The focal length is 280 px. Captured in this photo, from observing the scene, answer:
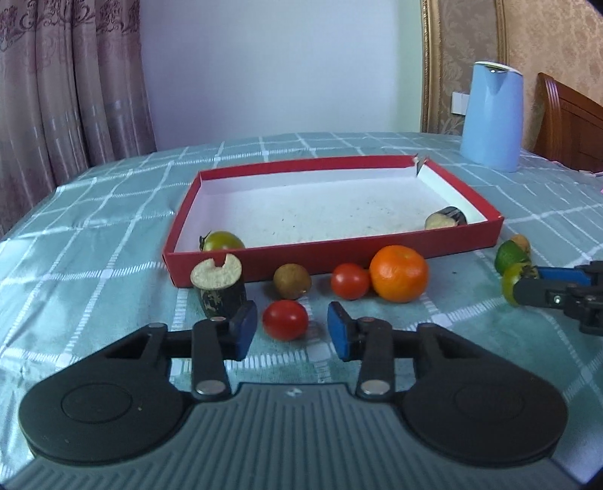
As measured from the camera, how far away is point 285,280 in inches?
7.52

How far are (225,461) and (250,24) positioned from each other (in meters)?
1.27

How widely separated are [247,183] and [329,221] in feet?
0.44

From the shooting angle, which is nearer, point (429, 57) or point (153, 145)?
point (429, 57)

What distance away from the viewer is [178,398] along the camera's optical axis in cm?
5.5

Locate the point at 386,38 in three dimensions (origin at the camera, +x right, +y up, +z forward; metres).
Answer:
(0.376, 0.808, 0.875)

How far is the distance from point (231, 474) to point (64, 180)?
0.99 m

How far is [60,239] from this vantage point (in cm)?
28.0

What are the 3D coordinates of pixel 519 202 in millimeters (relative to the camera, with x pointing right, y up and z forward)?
(352, 57, 330)

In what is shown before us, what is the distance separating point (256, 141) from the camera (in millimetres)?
610

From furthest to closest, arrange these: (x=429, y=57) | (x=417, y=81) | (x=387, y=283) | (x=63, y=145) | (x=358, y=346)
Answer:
(x=417, y=81) → (x=429, y=57) → (x=63, y=145) → (x=387, y=283) → (x=358, y=346)

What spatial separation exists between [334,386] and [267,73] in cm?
119.8

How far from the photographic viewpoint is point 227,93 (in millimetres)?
1068

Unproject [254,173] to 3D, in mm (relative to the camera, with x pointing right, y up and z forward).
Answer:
(-52, 87, 361)

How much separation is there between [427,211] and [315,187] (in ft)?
0.47

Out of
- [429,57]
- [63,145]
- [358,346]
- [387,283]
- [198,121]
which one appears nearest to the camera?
[358,346]

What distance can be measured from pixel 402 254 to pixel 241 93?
1.12m

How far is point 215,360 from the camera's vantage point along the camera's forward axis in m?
0.07

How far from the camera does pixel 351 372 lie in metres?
0.14

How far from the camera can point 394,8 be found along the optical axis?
0.79 metres

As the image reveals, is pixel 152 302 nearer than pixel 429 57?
Yes

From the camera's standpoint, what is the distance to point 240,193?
1.173 feet

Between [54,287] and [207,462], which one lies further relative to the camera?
[54,287]
